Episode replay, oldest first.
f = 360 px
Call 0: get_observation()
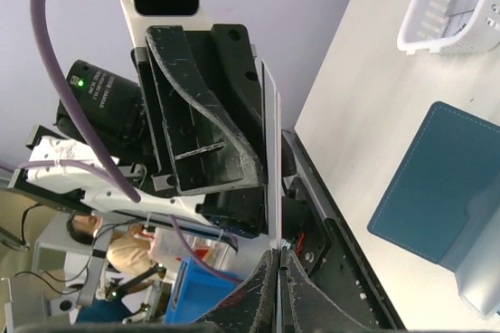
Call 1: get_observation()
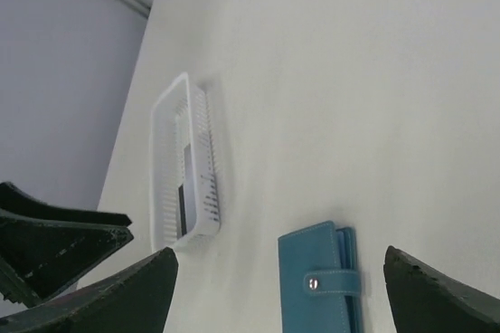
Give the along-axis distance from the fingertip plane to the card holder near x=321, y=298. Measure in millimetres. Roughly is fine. Roughly 54 mm ahead of the tips.
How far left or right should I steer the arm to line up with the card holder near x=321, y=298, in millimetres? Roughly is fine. Close to 31 mm right.
